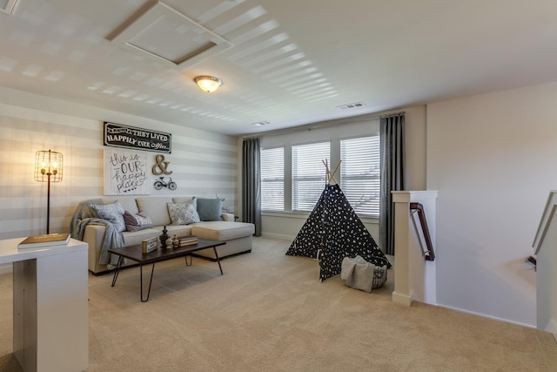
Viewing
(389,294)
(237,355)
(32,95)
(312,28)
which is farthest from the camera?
(32,95)

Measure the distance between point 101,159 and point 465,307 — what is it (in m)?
5.81

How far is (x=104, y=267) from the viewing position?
10.7 ft

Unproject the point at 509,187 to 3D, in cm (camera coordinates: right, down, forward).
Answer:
(298, 2, 335)

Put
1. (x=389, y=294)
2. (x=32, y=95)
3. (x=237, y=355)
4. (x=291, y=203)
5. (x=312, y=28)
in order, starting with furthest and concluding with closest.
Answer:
(x=291, y=203)
(x=32, y=95)
(x=389, y=294)
(x=312, y=28)
(x=237, y=355)

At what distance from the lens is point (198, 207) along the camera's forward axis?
4980mm

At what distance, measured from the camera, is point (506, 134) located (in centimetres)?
338

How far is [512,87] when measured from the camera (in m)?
3.28

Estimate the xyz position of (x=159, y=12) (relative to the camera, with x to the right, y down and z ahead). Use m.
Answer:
(-0.84, -1.22, 1.83)

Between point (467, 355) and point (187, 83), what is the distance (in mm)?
3587

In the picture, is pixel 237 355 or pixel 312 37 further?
pixel 312 37

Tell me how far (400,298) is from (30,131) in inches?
193

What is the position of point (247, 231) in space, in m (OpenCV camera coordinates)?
(-0.52, 0.76, 4.34)

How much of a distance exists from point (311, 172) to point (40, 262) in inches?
171

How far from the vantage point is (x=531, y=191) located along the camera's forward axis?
3.23 meters

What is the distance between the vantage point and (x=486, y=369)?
1.57 metres

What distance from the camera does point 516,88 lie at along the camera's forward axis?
3.30 metres

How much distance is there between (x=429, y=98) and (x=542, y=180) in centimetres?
168

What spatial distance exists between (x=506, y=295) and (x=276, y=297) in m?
3.03

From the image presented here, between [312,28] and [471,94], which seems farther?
[471,94]

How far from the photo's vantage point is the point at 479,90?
3.35 m

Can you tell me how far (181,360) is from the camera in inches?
65.0

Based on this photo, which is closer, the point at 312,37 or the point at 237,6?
the point at 237,6
